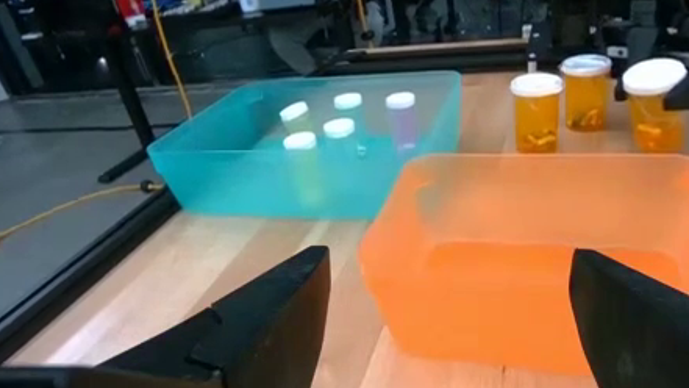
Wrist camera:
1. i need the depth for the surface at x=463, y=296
25.8 cm
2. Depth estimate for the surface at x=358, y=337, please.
31.7 cm
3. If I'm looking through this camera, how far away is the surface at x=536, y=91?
43.4 cm
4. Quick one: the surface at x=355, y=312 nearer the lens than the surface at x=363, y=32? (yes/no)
yes
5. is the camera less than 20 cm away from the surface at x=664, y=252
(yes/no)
no
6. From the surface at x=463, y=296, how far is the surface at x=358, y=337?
8.7 cm
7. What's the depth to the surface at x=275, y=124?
60.2 cm
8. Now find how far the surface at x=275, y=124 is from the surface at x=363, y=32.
179.2 cm
